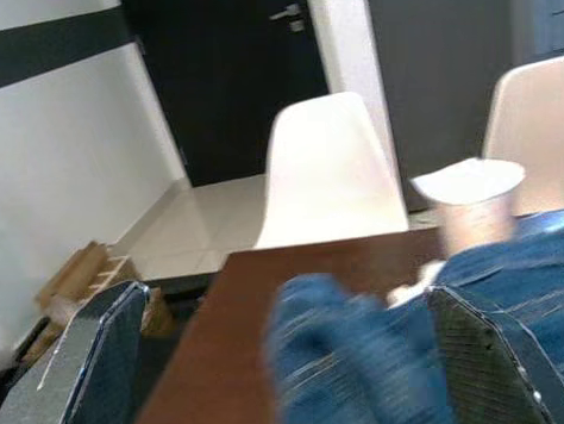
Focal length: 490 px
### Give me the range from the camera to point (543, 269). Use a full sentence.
From where the picture was taken, point (543, 269) is about 25.2 centimetres away.

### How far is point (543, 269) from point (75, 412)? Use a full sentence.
The 3D distance between point (543, 269) and point (75, 412) comes to 24.6 centimetres.

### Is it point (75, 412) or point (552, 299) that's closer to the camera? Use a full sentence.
Between point (75, 412) and point (552, 299), the one that comes first in depth is point (75, 412).

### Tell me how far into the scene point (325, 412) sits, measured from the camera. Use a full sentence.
Relative to the camera, point (325, 412) sits at a depth of 22.0 centimetres.

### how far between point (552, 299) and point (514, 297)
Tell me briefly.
Straight-line distance, point (552, 299) to point (514, 297): 1.6 centimetres.

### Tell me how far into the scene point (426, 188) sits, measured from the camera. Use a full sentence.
In camera coordinates, point (426, 188) has a depth of 50.8 centimetres.

